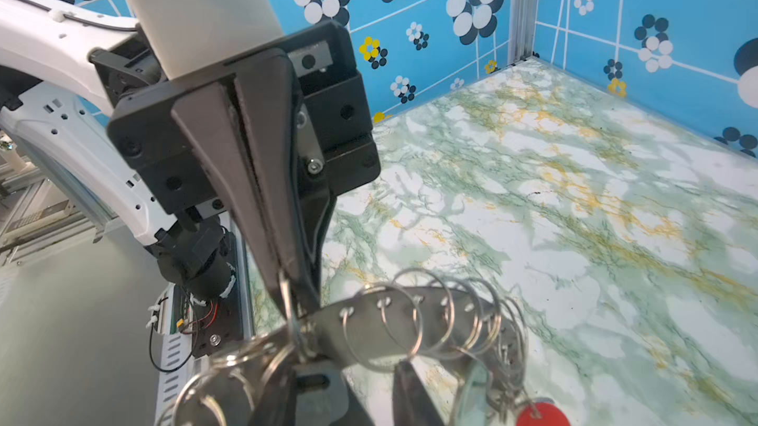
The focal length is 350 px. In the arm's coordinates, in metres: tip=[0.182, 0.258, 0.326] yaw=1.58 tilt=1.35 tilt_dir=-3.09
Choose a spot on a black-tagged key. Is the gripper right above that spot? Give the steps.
Black-tagged key: at (314, 419)
Going straight down, the gripper lands at: (338, 379)
Offset right in the image ≈ -0.009 m
Offset up in the image ≈ -0.005 m
Image right, in the arm's axes = (cos(yaw), sin(yaw)) = (cos(1.58), sin(1.58)) = (-0.009, 1.000)
Image up, in the arm's axes = (-sin(yaw), cos(yaw)) = (-1.000, -0.009)
Move = offset right × image right + offset up × image up = -0.009 × (-0.009, 1.000) + (-0.005) × (-1.000, -0.009) = (0.005, -0.009) m
Goal = tip + move = (0.182, 0.258) + (0.005, -0.009) = (0.187, 0.249) m
Length of the move = √(0.005² + (-0.009)²) = 0.010 m
Lined up (within 0.02 m)? 0.010 < 0.02, so yes
